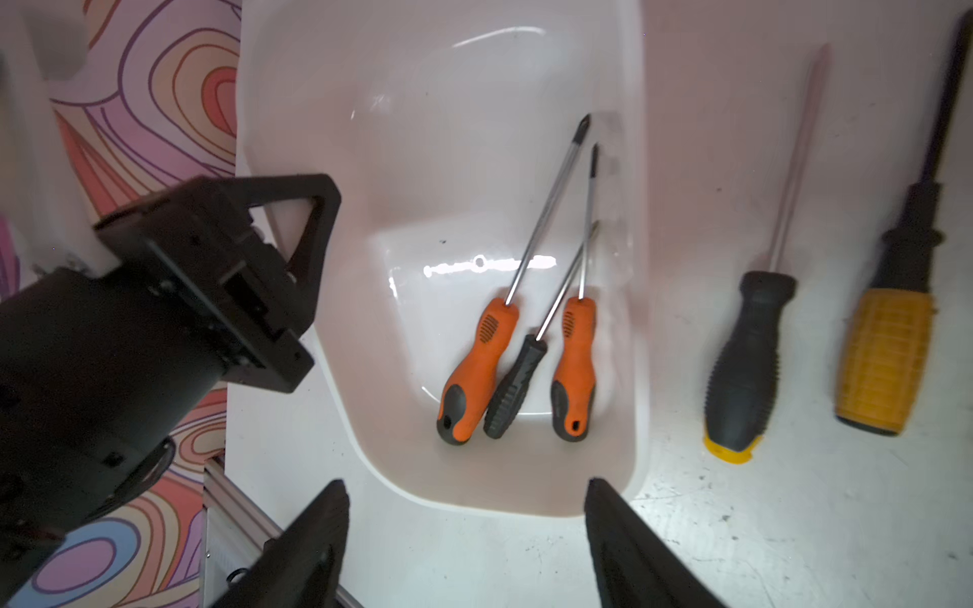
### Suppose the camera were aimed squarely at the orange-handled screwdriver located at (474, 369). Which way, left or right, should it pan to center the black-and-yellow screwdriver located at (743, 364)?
right

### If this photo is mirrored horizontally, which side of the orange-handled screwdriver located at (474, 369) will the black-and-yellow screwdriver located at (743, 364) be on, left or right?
left

